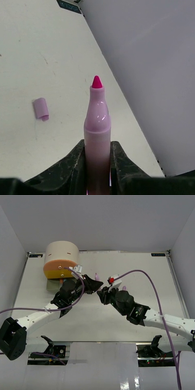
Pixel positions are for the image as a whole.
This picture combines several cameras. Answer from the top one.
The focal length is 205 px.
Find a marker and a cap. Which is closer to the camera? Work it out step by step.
Marker: at (97, 136), depth ≈ 10.8 cm
Cap: at (40, 108), depth ≈ 40.3 cm
Depths: 10.8 < 40.3
Answer: marker
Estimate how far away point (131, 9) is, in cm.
68.8
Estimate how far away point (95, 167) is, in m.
0.122
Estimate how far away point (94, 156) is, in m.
0.117
